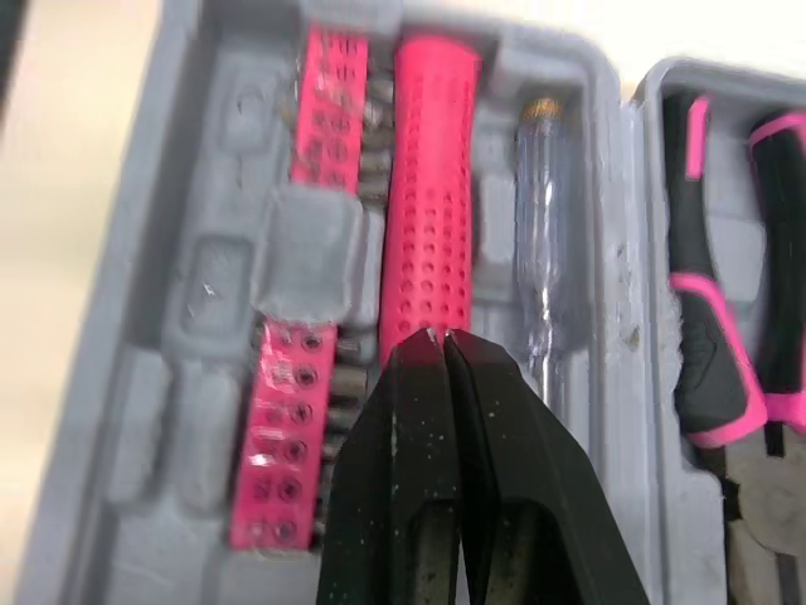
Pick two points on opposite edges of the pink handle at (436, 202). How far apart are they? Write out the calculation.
Actual span ≈ 2.1 cm
Edge pixels: (390, 200), (471, 204)
Span in pixels = sqrt((471 - 390)^2 + (204 - 200)^2) = 81 px
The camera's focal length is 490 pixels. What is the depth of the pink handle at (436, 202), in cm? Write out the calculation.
Depth = focal length * actual span / span in pixels = 490 * 2.1 / 81 = 12.7 cm
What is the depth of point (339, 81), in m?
0.125
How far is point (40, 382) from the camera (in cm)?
11.0
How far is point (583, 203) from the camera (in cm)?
12.8
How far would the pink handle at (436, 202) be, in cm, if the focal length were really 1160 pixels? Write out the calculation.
Depth = focal length * actual span / span in pixels = 1160 * 2.1 / 81 = 30.1 cm
